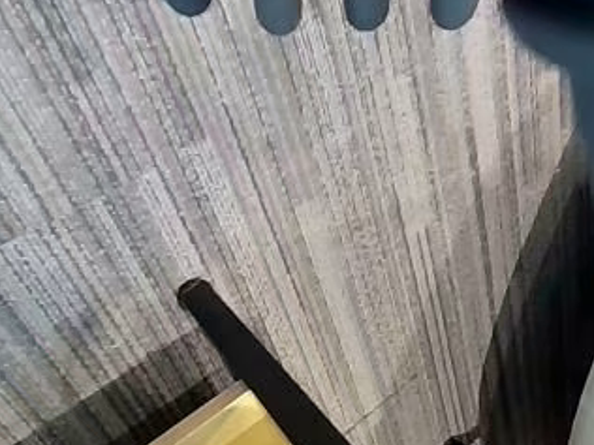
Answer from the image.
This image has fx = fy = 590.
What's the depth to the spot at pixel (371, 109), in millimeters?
The camera is 558 mm from the spot at pixel (371, 109).
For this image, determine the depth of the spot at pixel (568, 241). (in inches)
33.1 in, roughly.
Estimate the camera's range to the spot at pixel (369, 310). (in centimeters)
Close to 64.4 cm.
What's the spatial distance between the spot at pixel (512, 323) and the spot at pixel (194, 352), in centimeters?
My estimate is 49.3 cm.
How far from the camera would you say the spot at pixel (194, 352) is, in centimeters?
It's roughly 52.3 cm from the lens.
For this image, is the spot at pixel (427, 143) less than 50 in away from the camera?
yes
